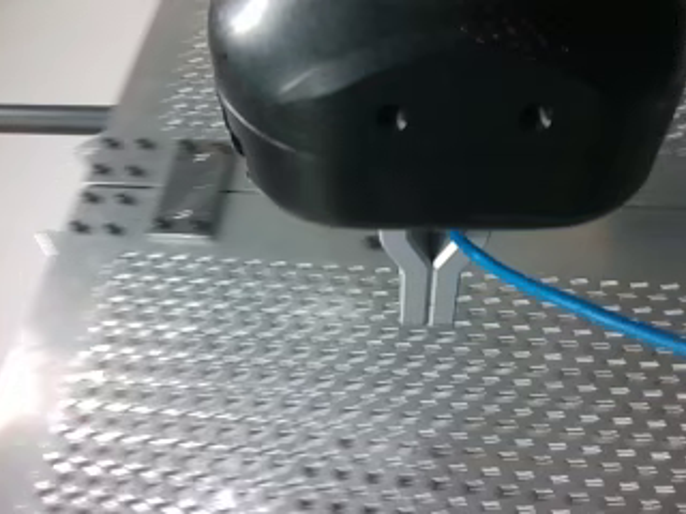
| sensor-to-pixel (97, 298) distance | 50.3 centimeters |
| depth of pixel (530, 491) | 38.0 centimeters |
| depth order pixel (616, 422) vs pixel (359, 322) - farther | pixel (359, 322) |
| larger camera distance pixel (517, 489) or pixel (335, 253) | pixel (335, 253) |
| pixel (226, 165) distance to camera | 55.5 centimeters |
